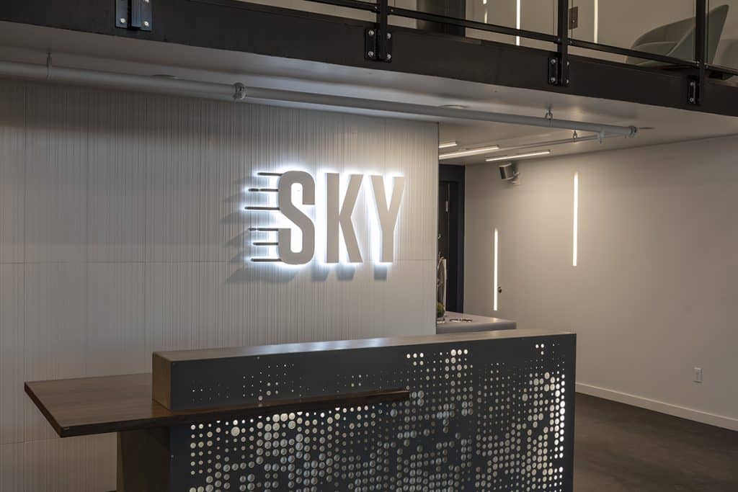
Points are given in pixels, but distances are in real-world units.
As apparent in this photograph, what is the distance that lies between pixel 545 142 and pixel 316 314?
311 centimetres

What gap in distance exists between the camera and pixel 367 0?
14.6 ft

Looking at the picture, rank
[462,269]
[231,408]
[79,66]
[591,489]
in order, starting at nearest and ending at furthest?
[231,408], [79,66], [591,489], [462,269]

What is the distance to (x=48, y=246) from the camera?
487 cm

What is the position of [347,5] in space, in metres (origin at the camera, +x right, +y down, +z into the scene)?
(-0.13, -1.39, 4.31)

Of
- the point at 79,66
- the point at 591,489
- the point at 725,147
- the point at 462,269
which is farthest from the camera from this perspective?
the point at 462,269

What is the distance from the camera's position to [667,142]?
7.52m

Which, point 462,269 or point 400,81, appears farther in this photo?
point 462,269

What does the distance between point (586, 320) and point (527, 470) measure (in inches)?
176

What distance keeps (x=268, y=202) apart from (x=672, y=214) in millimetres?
4265

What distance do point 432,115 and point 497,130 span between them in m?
1.68

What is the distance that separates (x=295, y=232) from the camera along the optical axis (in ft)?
18.8

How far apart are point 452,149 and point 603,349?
2.79 meters

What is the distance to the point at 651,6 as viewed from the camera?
233 inches

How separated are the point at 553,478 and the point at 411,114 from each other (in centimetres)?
271

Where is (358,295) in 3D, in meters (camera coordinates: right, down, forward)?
(-0.09, 0.41, 6.09)

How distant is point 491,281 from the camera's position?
9.97 metres

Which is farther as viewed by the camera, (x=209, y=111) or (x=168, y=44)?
(x=209, y=111)

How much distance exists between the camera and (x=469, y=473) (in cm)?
411

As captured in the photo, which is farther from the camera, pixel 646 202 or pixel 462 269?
pixel 462 269

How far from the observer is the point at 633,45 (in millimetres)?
5758

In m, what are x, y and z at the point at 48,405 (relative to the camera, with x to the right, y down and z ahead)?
(-1.37, 0.68, 3.18)

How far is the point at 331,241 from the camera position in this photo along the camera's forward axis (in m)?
5.89
